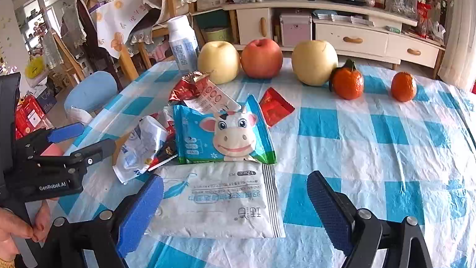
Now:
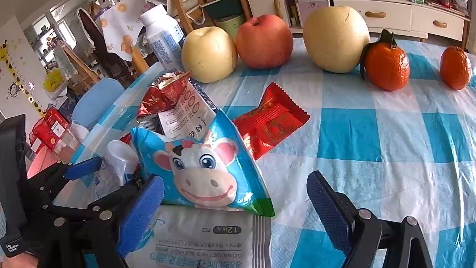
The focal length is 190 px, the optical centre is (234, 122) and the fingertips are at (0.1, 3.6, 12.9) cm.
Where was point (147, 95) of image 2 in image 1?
[178, 85]
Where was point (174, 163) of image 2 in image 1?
[218, 125]
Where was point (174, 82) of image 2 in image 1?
[203, 78]
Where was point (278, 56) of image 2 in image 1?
[271, 70]
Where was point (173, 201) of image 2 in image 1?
[206, 157]
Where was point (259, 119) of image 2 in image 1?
[263, 108]
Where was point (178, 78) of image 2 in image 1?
[205, 76]
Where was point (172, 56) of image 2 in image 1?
[188, 59]
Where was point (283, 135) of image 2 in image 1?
[278, 119]
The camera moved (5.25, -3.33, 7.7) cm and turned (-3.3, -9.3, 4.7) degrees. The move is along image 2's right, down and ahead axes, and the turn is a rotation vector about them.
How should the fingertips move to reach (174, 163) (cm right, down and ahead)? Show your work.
In image 1: (218, 125)
Lens distortion: small
With the camera's turn undone = (218, 125) rotated by (3.3, 9.3, -4.7) degrees = (249, 114)
Shift in x = 249 - 174 = 75 px
Pixels from centre = 249 - 234 = 15 px
Depth = (focal length × move right - pixels from centre × move ahead) / shift = (190 × 5.25 - 15 × 7.7) / 75 = (997.5 - 115.5) / 75 = 882 / 75 = 11.8 cm
Right of the camera ≈ -4.0 cm
Down from the camera ≈ 2.7 cm
From the fingertips = (right, down, depth) - fingertips = (-4.0, 2.7, 11.8) - (0.1, 3.6, 12.9) = (-4.1, -0.9, -1.1) cm
If I closed now, would that point be between the fingertips? maybe
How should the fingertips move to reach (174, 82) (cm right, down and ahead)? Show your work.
In image 1: (203, 78)
Lens distortion: small
With the camera's turn undone = (203, 78) rotated by (3.3, 9.3, -4.7) degrees = (230, 68)
Shift in x = 230 - 174 = 56 px
Pixels from centre = 230 - 234 = -4 px
Depth = (focal length × move right - pixels from centre × move ahead) / shift = (190 × 5.25 - (-4) × 7.7) / 56 = (997.5 - (-30.8)) / 56 = 1028.3 / 56 = 18.4 cm
Right of the camera ≈ -6.1 cm
Down from the camera ≈ -4.1 cm
From the fingertips = (right, down, depth) - fingertips = (-6.1, -4.1, 18.4) - (0.1, 3.6, 12.9) = (-6.2, -7.7, 5.5) cm
If I closed now, would that point be between the fingertips? no
